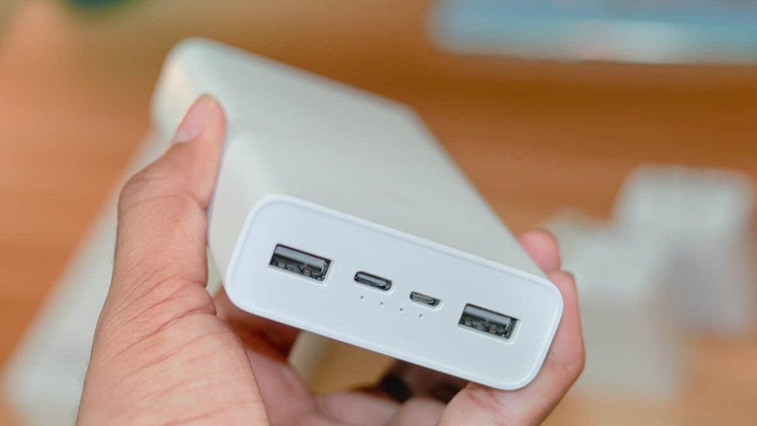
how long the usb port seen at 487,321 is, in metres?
0.012m
